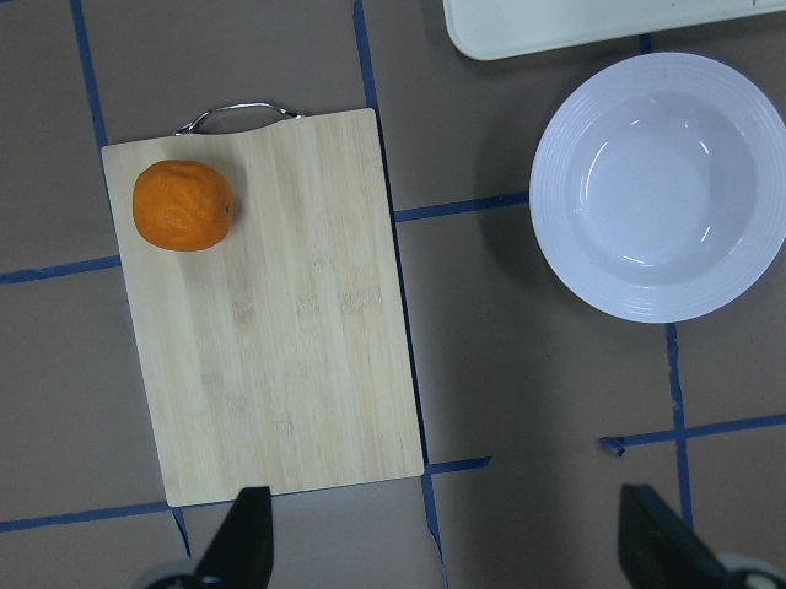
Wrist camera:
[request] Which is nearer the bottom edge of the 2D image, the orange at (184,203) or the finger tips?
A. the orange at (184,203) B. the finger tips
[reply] B
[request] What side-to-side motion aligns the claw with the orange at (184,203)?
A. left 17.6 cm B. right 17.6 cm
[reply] A
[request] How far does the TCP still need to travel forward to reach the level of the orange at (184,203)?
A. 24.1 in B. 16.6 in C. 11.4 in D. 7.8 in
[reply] C
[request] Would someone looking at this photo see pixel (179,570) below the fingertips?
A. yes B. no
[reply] A
